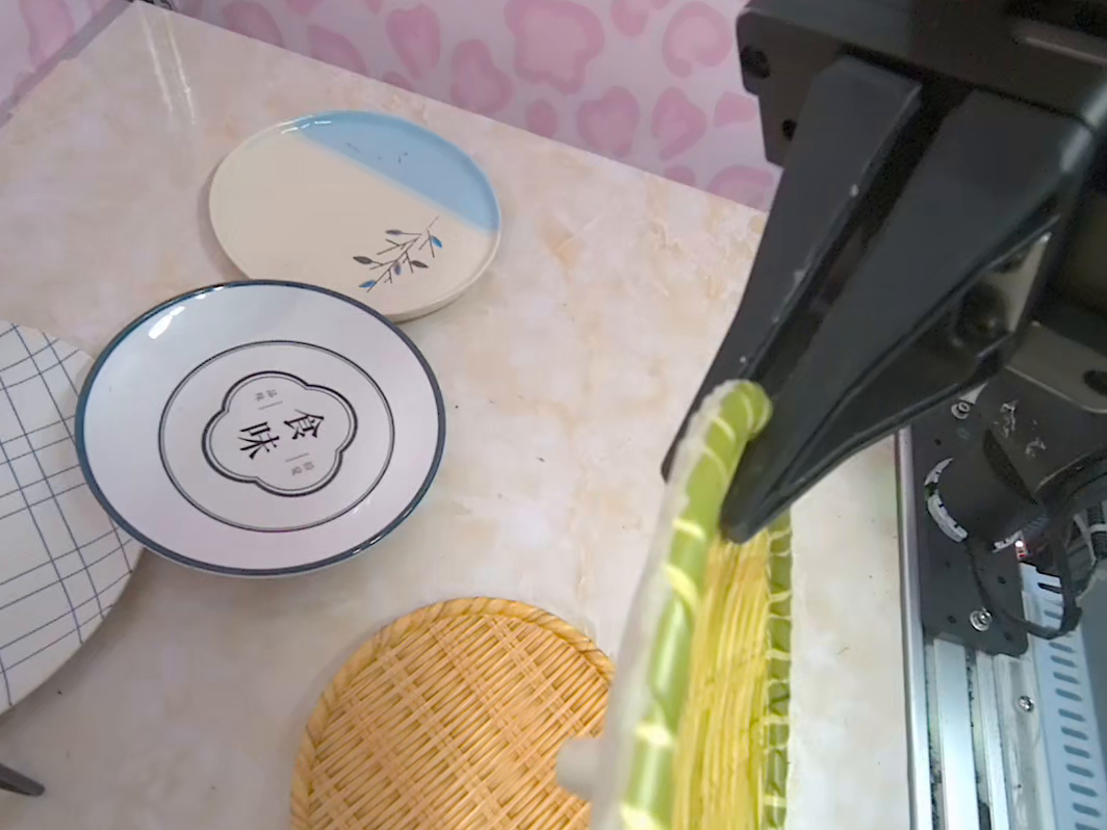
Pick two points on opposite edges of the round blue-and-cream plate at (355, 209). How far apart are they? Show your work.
Actual size ≈ 21.4 cm
Edges: (218, 165), (497, 249)
Size in the image = √((497 - 218)² + (249 - 165)²) = 291 px
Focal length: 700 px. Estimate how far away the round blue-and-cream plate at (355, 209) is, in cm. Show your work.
Distance from the camera = focal length · actual size / size in the image = 700 · 21.4 / 291 = 51.5 cm
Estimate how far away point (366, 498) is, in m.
0.425
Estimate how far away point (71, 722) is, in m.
0.343
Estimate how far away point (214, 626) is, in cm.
37.7
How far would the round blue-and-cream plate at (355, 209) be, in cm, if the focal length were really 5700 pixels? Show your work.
Distance from the camera = focal length · actual size / size in the image = 5700 · 21.4 / 291 = 419.2 cm
